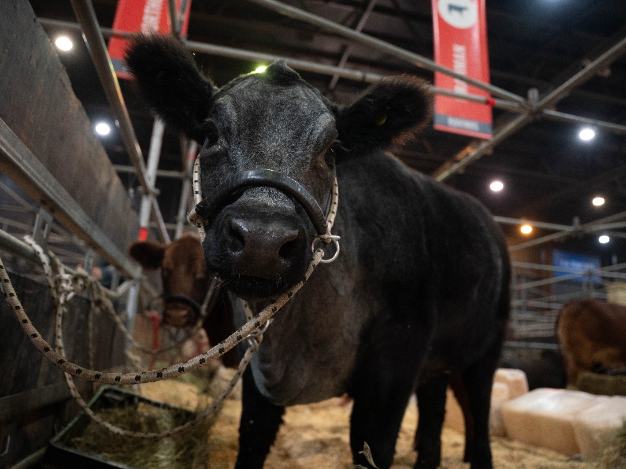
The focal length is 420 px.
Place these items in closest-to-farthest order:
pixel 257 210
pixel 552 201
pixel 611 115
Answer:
pixel 257 210
pixel 611 115
pixel 552 201

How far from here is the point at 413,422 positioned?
5.44 meters

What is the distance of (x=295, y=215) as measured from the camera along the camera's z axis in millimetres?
1383

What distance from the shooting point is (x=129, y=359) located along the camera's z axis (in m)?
4.22

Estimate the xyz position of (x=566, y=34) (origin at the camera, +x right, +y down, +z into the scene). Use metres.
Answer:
(5.47, -4.33, 9.12)

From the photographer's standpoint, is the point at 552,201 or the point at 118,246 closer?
the point at 118,246

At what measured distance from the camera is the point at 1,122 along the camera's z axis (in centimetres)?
148

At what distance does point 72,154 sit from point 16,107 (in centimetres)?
74

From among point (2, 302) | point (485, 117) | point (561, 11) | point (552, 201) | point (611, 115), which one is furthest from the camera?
point (552, 201)

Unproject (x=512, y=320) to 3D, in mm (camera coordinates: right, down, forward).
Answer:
(4707, 2042, 9955)

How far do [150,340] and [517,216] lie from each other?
1670 cm

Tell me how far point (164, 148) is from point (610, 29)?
13.4m

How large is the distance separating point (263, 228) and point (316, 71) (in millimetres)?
2528

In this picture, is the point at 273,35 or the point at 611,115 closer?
the point at 273,35

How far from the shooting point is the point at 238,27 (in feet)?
29.7

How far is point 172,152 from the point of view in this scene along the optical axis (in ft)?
51.4

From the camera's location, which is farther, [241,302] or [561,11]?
[561,11]

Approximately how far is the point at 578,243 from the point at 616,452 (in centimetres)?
2009

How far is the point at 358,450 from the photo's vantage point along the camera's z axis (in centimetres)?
205

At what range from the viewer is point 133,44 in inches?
75.2

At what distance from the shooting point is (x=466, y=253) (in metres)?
2.92

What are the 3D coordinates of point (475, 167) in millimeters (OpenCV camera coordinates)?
(5945, -2453, 15386)

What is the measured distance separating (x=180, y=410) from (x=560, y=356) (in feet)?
26.6
